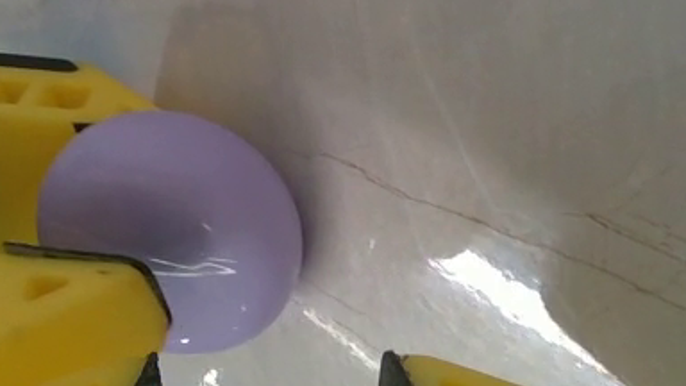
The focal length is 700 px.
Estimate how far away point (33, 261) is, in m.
0.101
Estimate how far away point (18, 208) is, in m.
0.141
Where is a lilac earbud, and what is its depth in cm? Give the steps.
Pixel: (165, 188)
Edges: (78, 137), (281, 309)
Size in the image = sqrt((281 - 78)^2 + (309 - 137)^2) = 266 px
Actual size ≈ 4.5 cm
Distance from the camera = focal length * actual size / size in the image = 700 * 4.5 / 266 = 11.8 cm
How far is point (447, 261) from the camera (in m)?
0.107
